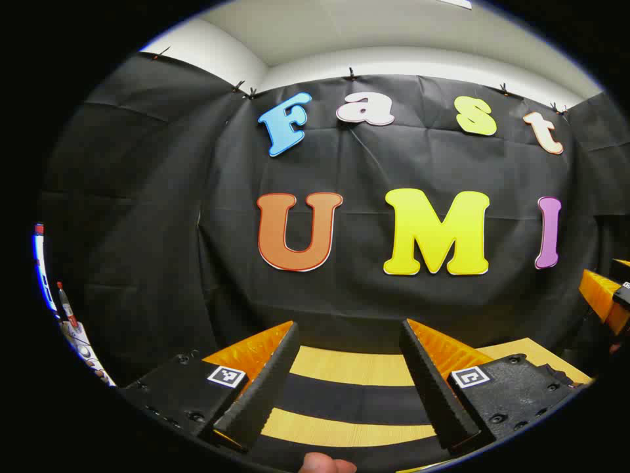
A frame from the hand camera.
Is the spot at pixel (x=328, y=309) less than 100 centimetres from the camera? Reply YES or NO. YES.
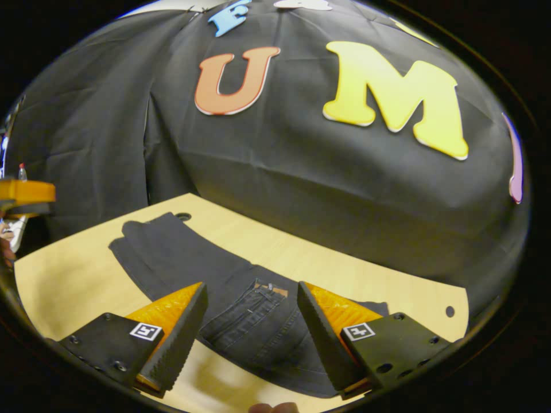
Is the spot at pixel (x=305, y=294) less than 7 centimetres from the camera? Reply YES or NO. NO.
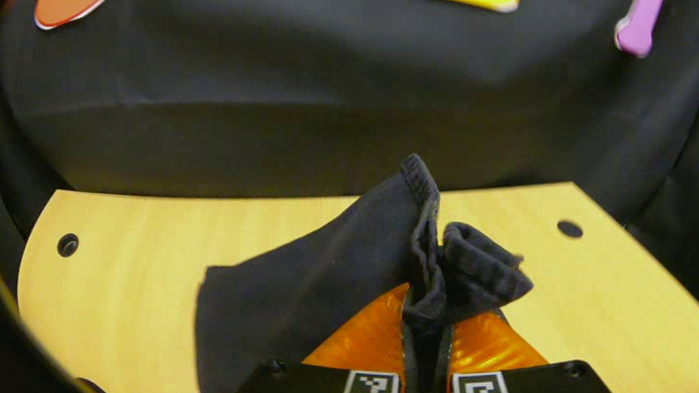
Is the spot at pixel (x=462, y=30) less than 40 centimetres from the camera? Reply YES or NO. YES.
